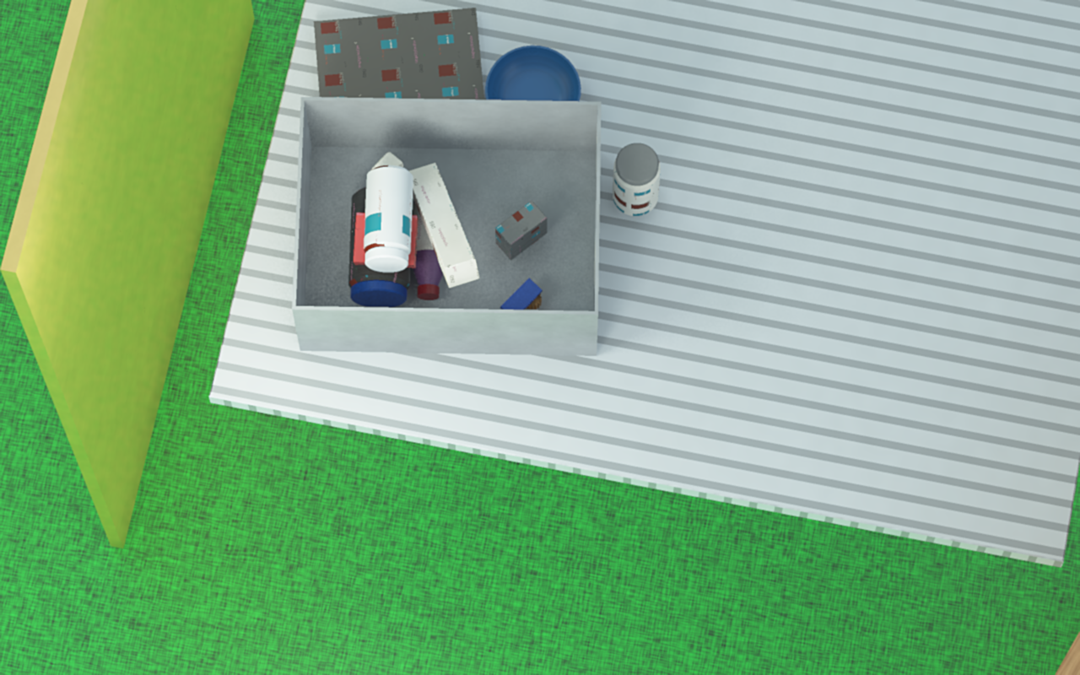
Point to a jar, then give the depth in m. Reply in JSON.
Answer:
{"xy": [636, 179], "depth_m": 5.089}

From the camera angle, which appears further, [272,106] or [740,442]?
[272,106]

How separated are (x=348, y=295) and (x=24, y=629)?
1.055 meters

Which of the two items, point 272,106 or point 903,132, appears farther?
point 272,106

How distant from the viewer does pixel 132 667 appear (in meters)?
5.896

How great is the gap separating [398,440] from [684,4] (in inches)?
40.72

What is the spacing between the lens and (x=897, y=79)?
5.271m

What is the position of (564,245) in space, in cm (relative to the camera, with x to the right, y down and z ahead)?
(3.4, -12.6, 519.0)

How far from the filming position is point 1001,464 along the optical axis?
5091mm

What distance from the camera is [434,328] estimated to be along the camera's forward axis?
198.69 inches

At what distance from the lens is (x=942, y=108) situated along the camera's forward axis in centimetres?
525.7

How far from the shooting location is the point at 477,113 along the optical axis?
5113 mm

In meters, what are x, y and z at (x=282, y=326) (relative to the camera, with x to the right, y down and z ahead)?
(-0.349, -0.015, 5.157)

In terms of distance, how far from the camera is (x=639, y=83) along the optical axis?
5270 mm

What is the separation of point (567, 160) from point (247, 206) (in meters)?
1.045

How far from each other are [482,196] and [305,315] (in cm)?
35.1

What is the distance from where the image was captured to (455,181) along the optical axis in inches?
205.53
